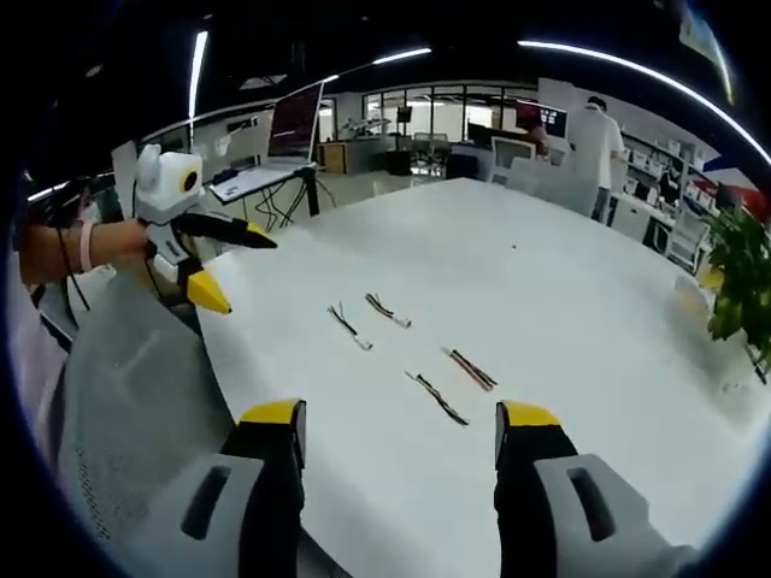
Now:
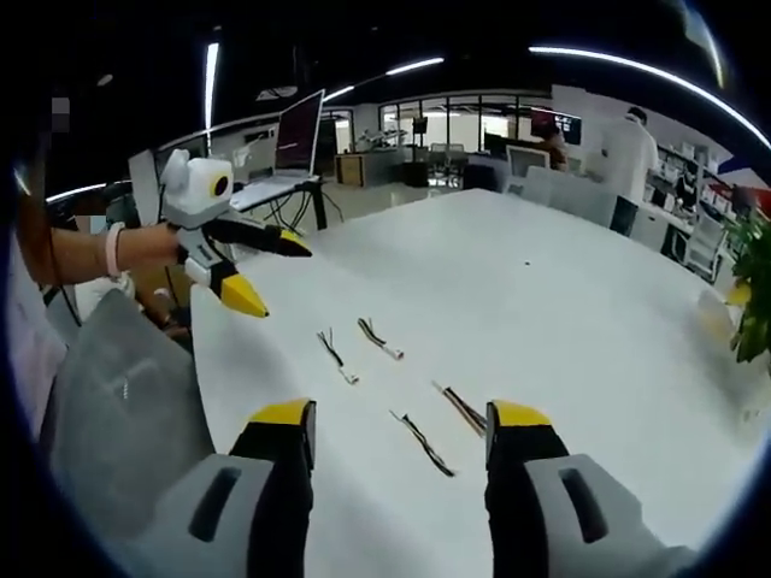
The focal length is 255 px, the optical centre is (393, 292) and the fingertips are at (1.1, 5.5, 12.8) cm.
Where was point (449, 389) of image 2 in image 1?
[455, 352]
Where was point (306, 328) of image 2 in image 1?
[316, 302]
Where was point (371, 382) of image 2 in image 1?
[384, 347]
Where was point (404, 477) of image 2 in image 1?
[423, 428]
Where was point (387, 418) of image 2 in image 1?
[401, 377]
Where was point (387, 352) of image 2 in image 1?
[396, 321]
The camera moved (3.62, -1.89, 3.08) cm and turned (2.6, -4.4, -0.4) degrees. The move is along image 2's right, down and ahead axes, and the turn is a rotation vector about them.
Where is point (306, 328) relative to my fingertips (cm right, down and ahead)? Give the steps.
Match in image 1: (316, 302)
Lens distortion: small
Corrected for the turn = (316, 302) rotated by (-2.6, 4.4, 0.4) degrees = (337, 313)
Parallax in x = 337 - 306 = 31 px
Pixels from centre = 337 - 393 = -56 px
Depth = (focal length · move right - pixels from centre · move ahead) / parallax = (255 · 3.62 - (-56) · 3.08) / 31 = (923.1 - (-172.48)) / 31 = 1095.58 / 31 = 35.3 cm
Right of the camera ≈ -12.6 cm
Down from the camera ≈ 5.2 cm
From the fingertips = (right, down, depth) - fingertips = (-12.6, 5.2, 35.3) - (1.1, 5.5, 12.8) = (-13.7, -0.3, 22.5) cm
Would the fingertips close on that exact spot? no
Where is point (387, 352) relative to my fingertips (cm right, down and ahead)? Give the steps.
Match in image 1: (396, 321)
Lens distortion: small
Corrected for the turn = (396, 321) rotated by (-2.6, 4.4, 0.4) degrees = (415, 333)
Parallax in x = 415 - 387 = 28 px
Pixels from centre = 415 - 393 = 22 px
Depth = (focal length · move right - pixels from centre · move ahead) / parallax = (255 · 3.62 - 22 · 3.08) / 28 = (923.1 - 67.76) / 28 = 855.34 / 28 = 30.5 cm
Right of the camera = (x - centre x) · depth / focal length = (387 - 393) · 30.5 / 255 = -0.7 cm
Down from the camera = (y - centre y) · depth / focal length = (352 - 292) · 30.5 / 255 = 7.2 cm
From the fingertips = (right, down, depth) - fingertips = (-0.7, 7.2, 30.5) - (1.1, 5.5, 12.8) = (-1.8, 1.7, 17.7) cm
Would the fingertips close on that exact spot? no
